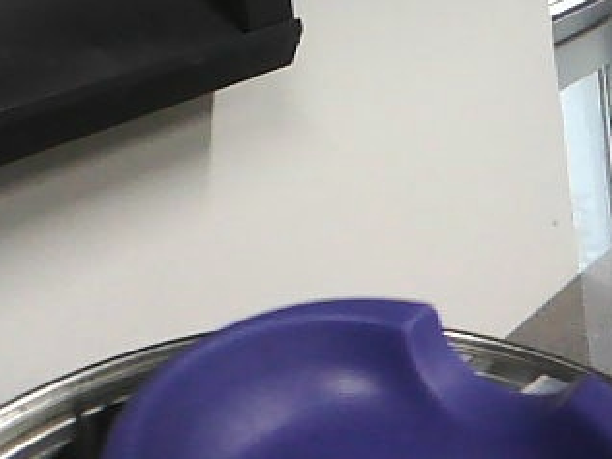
1. Of the point at 10,43 and the point at 396,8, which one is farther from the camera?
point at 396,8
2. How far into the scene is the point at 0,130, counting from the camera, in centimetres?
38.4
3. Need the farther of the point at 465,152 and the point at 212,277 from the camera.
point at 465,152
